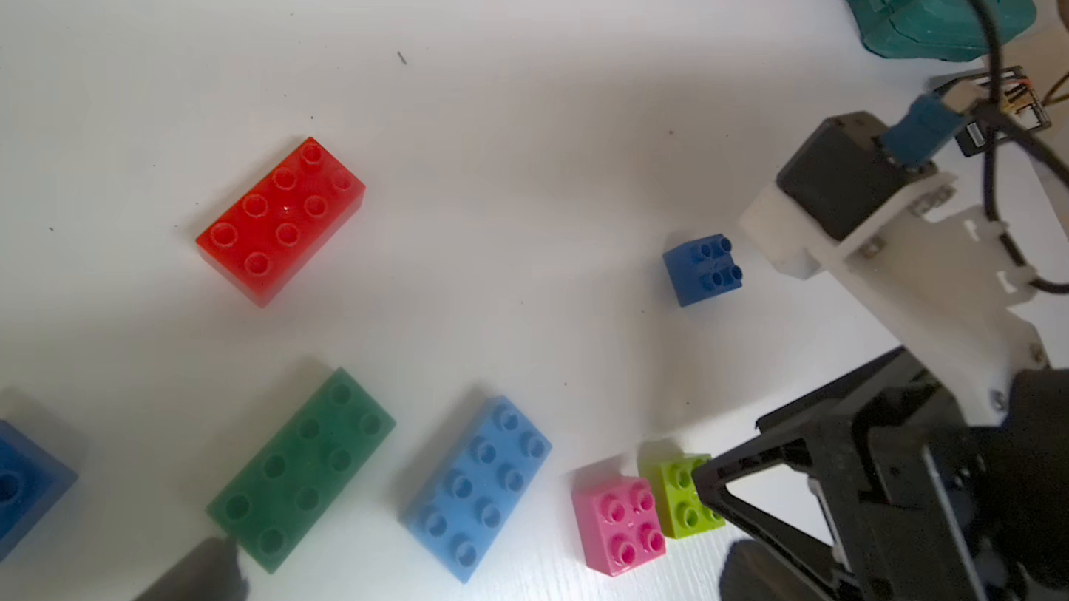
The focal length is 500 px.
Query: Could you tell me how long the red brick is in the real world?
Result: 65 mm
